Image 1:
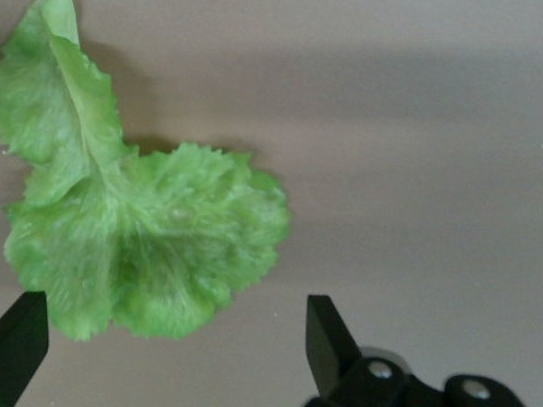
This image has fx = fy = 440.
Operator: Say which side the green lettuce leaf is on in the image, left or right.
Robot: Left.
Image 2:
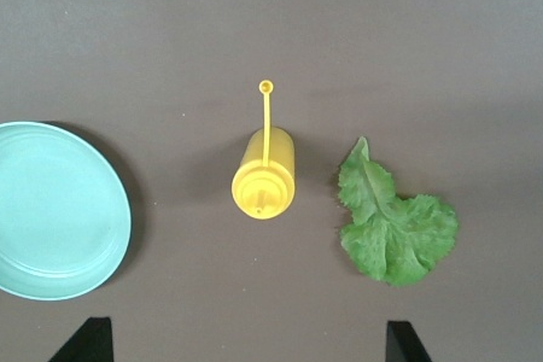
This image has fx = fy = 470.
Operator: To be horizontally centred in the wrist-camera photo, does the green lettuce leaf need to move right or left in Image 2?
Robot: Left.
